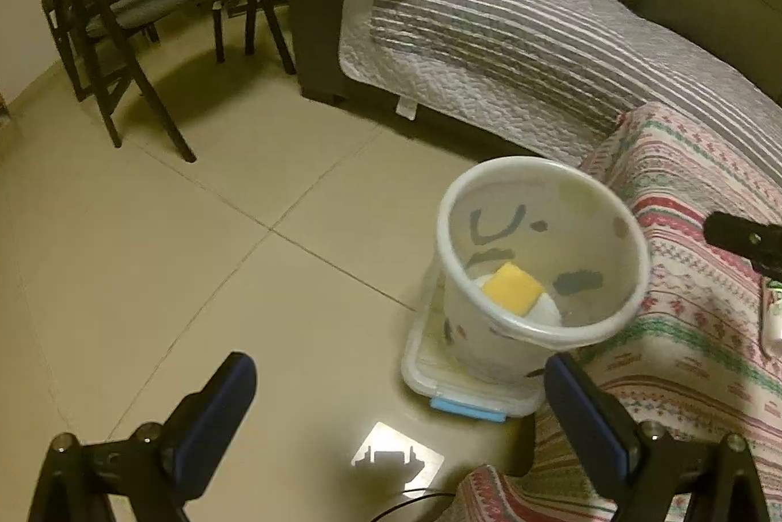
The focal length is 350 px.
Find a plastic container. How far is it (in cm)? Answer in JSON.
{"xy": [542, 215], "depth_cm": 35.6}
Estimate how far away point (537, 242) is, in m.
0.386
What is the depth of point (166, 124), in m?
0.637
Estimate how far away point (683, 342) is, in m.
0.195
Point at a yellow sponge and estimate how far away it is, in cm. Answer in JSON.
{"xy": [510, 288], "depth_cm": 40.1}
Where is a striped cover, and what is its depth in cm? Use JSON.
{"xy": [688, 365], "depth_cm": 18.4}
